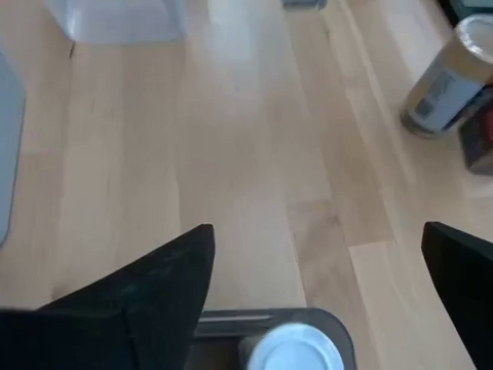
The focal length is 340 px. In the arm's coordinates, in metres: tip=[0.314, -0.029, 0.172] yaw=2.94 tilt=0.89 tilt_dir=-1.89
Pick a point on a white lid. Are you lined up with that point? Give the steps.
White lid: at (296, 347)
Where the gripper would land if lowered straight down: (266, 321)
Gap right in the image ≈ 0.004 m
Gap up in the image ≈ -0.027 m
Image right, in the arm's axes = (cos(yaw), sin(yaw)) = (cos(2.94), sin(2.94)) = (-0.980, 0.200)
Image up, in the arm's axes = (-sin(yaw), cos(yaw)) = (-0.200, -0.980)
Move = gap right × image right + gap up × image up = 0.004 × (-0.980, 0.200) + (-0.027) × (-0.200, -0.980) = (0.001, 0.027) m
Goal = tip + move = (0.314, -0.029) + (0.001, 0.027) = (0.315, -0.002) m
Length of the move = √(0.001² + 0.027²) = 0.027 m
Lined up (within 0.02 m)? 0.027 ≥ 0.02, so no
